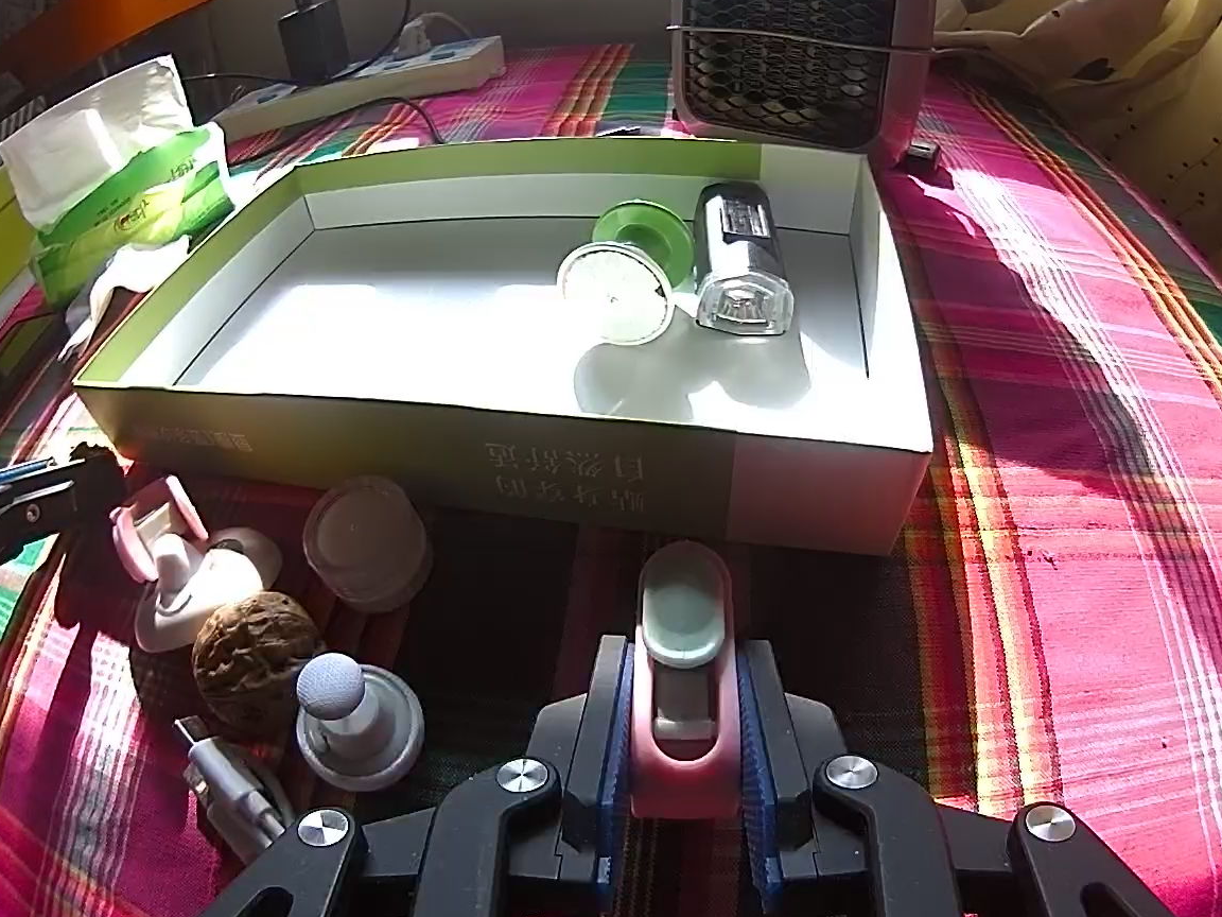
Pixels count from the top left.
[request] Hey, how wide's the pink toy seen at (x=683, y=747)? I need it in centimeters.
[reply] 1.7 centimeters.
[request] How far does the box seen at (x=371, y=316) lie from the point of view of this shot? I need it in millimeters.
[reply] 202 millimeters.
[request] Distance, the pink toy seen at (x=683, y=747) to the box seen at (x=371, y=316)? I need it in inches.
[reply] 7.0 inches.
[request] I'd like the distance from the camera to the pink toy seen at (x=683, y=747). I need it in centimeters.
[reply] 9.8 centimeters.
